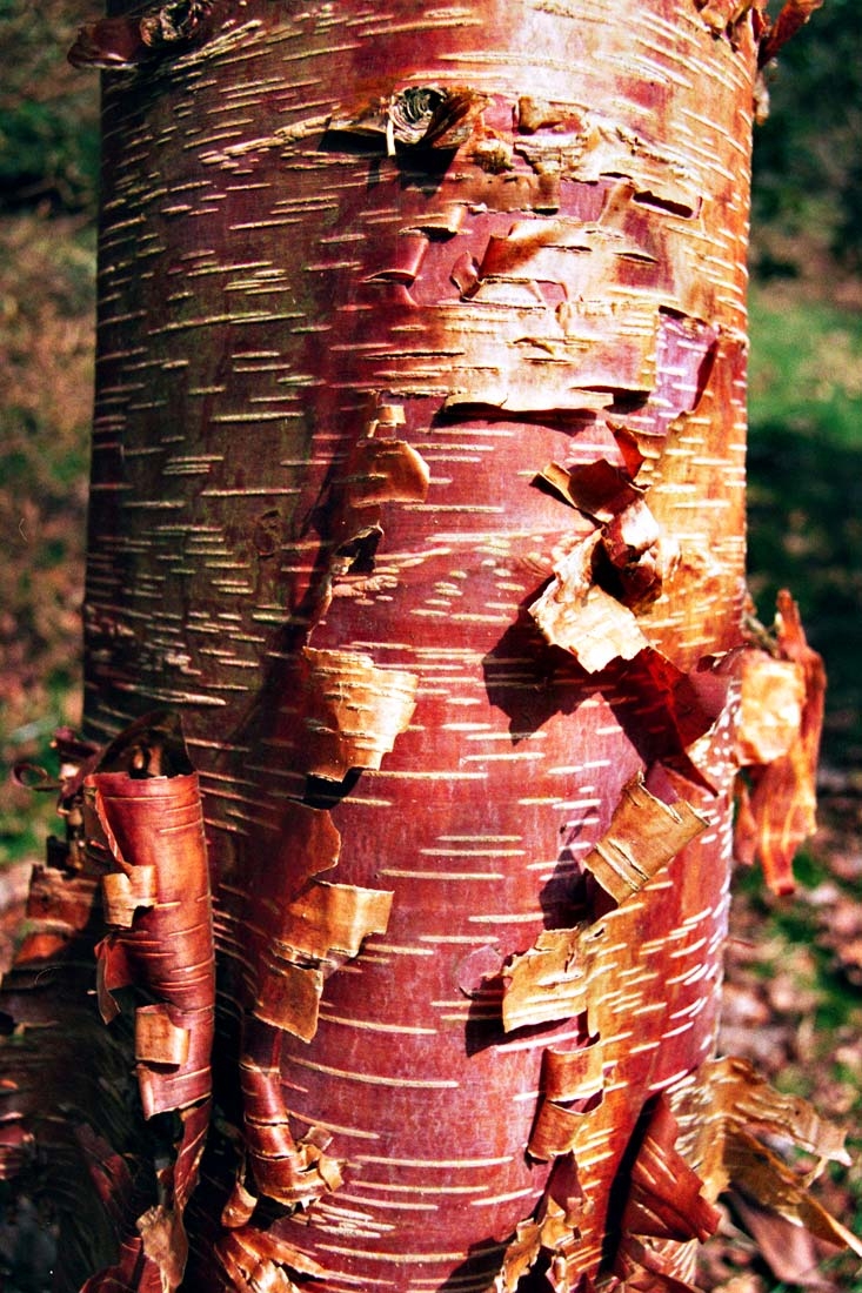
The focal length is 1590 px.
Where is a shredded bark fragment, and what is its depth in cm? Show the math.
Location: (156, 925)
Endpoints: (139, 777), (180, 1106)
Size in pixels = sqrt((180 - 139)^2 + (1106 - 777)^2) = 332 px
Physical size: about 11.0 cm
Depth = focal length * physical size / size in pixels = 1590 * 11.0 / 332 = 52.7 cm
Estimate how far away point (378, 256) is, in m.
0.49
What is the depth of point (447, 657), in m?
0.49
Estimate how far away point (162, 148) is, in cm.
54.2
